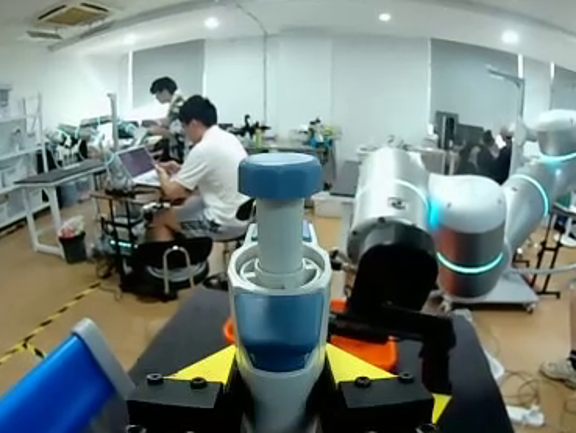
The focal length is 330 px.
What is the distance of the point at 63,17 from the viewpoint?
2697 millimetres

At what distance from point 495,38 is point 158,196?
4.878 metres

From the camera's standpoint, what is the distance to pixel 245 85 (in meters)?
5.202

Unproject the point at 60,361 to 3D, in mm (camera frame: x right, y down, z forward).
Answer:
(-187, 120, 207)

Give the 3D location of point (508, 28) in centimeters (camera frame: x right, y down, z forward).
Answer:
(284.6, -241.3, 305.1)

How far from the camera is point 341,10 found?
3572mm

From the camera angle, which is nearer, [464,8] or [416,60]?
[464,8]

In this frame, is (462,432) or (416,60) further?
(416,60)

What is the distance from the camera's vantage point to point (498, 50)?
4.219 metres

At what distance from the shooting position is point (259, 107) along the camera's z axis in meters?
5.261

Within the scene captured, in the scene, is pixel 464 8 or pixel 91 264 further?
pixel 464 8

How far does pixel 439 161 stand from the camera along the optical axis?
4.448 metres

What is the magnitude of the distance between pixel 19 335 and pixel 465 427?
2.344m

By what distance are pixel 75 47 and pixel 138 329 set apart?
191.93 inches

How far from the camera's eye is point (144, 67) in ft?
17.911

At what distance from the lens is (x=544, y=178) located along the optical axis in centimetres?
45.6

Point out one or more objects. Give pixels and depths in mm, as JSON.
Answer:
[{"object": "pipette", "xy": [278, 350], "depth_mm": 78}]

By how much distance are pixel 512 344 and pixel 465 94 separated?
4.384 metres
